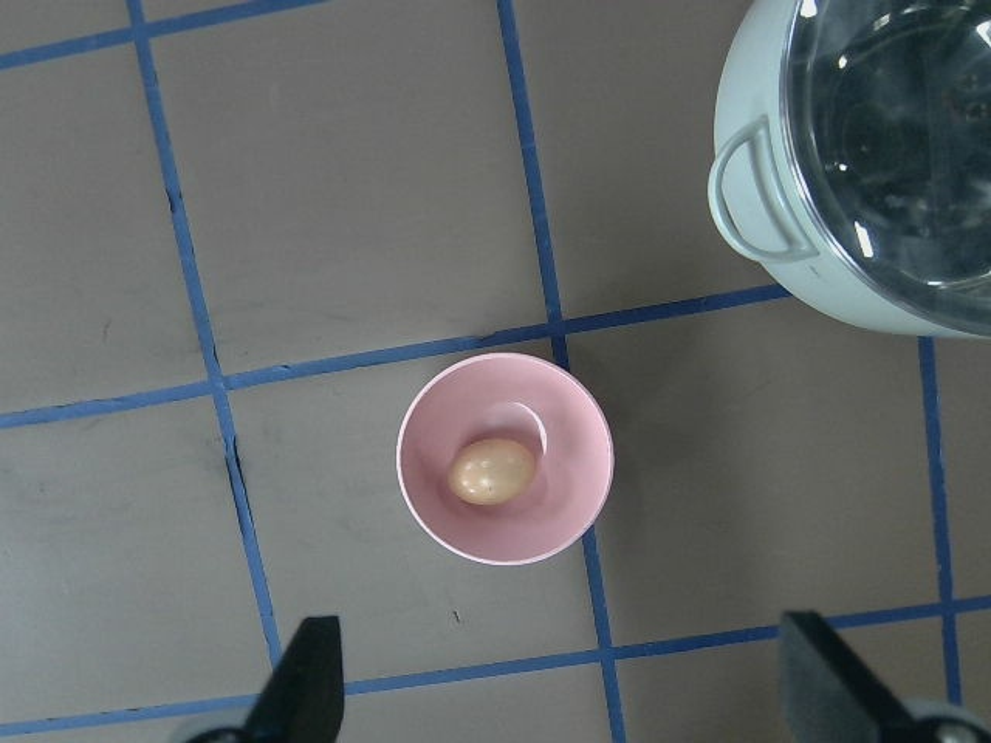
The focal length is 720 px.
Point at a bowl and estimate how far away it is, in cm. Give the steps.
Location: (564, 503)
Endpoints: (397, 458), (613, 458)
Size in the image = 613 − 397 = 216 px
Physical size ≈ 13.5 cm
Depth = focal length × physical size ÷ size in the image = 720 × 13.5 ÷ 216 = 45.0 cm
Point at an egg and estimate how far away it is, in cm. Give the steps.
Location: (493, 471)
Endpoints: (448, 470), (534, 470)
Size in the image = 534 − 448 = 86 px
Physical size ≈ 5.8 cm
Depth = focal length × physical size ÷ size in the image = 720 × 5.8 ÷ 86 = 48.6 cm
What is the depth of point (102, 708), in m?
0.542
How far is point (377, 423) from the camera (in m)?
0.501
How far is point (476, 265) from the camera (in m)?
0.482
